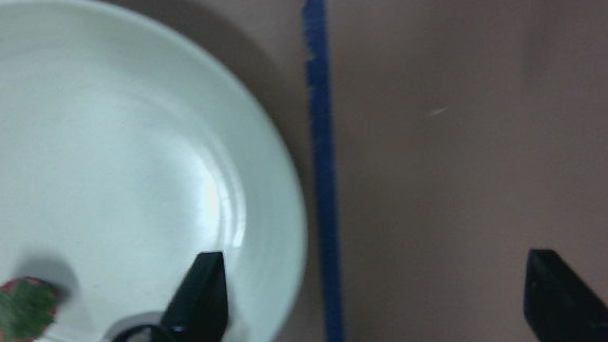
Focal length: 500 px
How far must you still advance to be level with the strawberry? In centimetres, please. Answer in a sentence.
I'd say 6.1 cm.

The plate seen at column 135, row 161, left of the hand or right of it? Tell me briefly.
Left, judging by the image.

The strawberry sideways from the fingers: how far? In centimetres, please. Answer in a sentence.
That's 16.1 cm to the left.

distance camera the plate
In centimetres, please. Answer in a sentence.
It's 22.0 cm away.

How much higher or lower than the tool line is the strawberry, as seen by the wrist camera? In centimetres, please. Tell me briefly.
Target offset 5.2 cm down.

